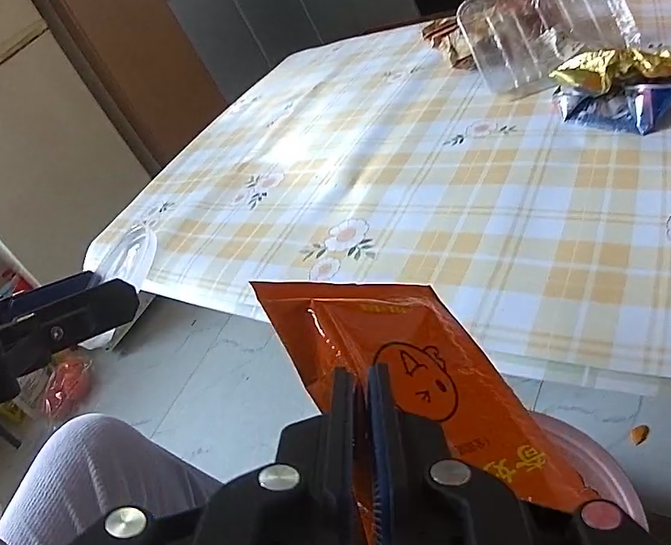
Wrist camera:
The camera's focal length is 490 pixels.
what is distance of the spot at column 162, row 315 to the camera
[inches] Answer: 55 in
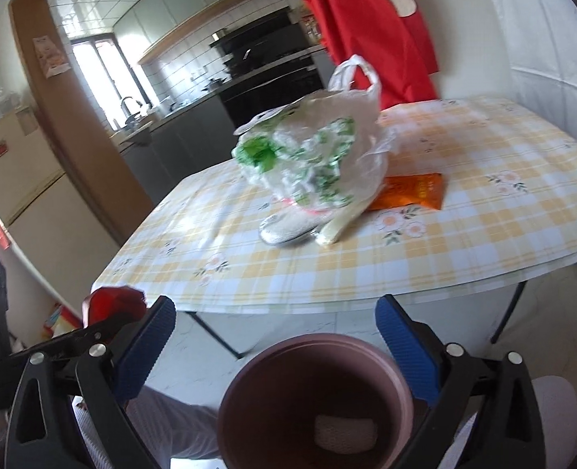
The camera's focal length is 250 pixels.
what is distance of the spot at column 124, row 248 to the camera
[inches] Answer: 25 in
